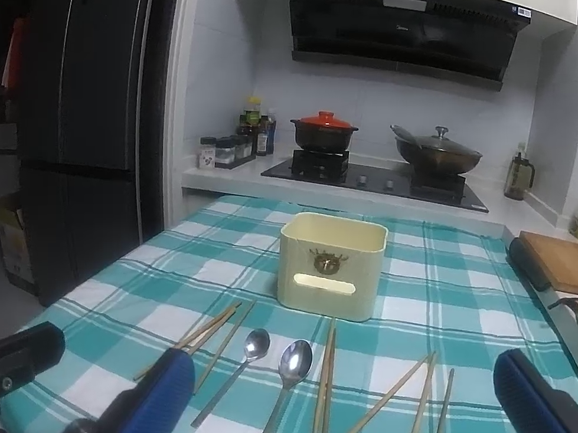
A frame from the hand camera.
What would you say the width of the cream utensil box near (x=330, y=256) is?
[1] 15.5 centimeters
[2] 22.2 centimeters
[1]
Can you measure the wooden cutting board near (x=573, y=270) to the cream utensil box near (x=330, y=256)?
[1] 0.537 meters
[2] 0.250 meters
[1]
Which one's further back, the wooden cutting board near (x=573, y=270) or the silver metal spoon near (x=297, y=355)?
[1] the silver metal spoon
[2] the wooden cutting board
[2]
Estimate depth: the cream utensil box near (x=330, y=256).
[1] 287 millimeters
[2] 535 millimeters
[2]
